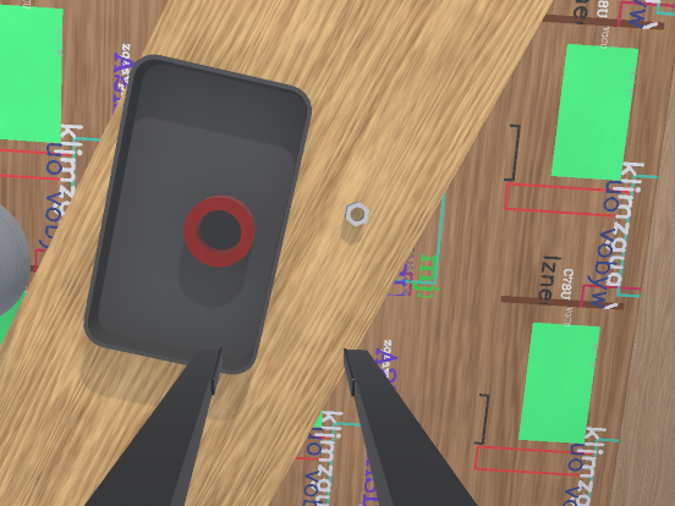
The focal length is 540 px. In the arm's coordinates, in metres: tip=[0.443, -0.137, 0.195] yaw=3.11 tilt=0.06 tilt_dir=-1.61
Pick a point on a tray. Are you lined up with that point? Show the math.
Tray: pixel (153, 196)
Where the gripper would land: (283, 235)
Offset right in the image ≈ -0.097 m
Offset up in the image ≈ 0.029 m
Image right, in the arm's axes = (cos(yaw), sin(yaw)) = (cos(3.11), sin(3.11)) = (-1.000, 0.032)
Image up, in the arm's axes = (-sin(yaw), cos(yaw)) = (-0.032, -1.000)
Move = offset right × image right + offset up × image up = -0.097 × (-1.000, 0.032) + 0.029 × (-0.032, -1.000) = (0.096, -0.032) m
New position = tip + move = (0.443, -0.137) + (0.096, -0.032) = (0.539, -0.169) m
Distance to move = √(0.096² + (-0.032)²) = 0.101 m
Lined up (within 0.02 m)? 0.101 ≥ 0.02, so no
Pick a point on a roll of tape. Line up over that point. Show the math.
Roll of tape: pixel (208, 251)
Where the gripper would land: (283, 235)
Offset right in the image ≈ -0.054 m
Offset up in the image ≈ -0.009 m
Image right, in the arm's axes = (cos(yaw), sin(yaw)) = (cos(3.11), sin(3.11)) = (-1.000, 0.032)
Image up, in the arm's axes = (-sin(yaw), cos(yaw)) = (-0.032, -1.000)
Move = offset right × image right + offset up × image up = -0.054 × (-1.000, 0.032) + (-0.009) × (-0.032, -1.000) = (0.054, 0.007) m
New position = tip + move = (0.443, -0.137) + (0.054, 0.007) = (0.497, -0.130) m
Distance to move = √(0.054² + 0.007²) = 0.054 m
Lined up to begin with (within 0.02 m)? 0.054 ≥ 0.02, so no
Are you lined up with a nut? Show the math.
Nut: pixel (360, 220)
Where the gripper would land: (283, 235)
Offset right in the image ≈ 0.057 m
Offset up in the image ≈ 0.013 m
Image right, in the arm's axes = (cos(yaw), sin(yaw)) = (cos(3.11), sin(3.11)) = (-1.000, 0.032)
Image up, in the arm's axes = (-sin(yaw), cos(yaw)) = (-0.032, -1.000)
Move = offset right × image right + offset up × image up = 0.057 × (-1.000, 0.032) + 0.013 × (-0.032, -1.000) = (-0.057, -0.011) m
New position = tip + move = (0.443, -0.137) + (-0.057, -0.011) = (0.386, -0.148) m
Distance to move = √((-0.057)² + (-0.011)²) = 0.058 m
Lined up (within 0.02 m)? 0.058 ≥ 0.02, so no
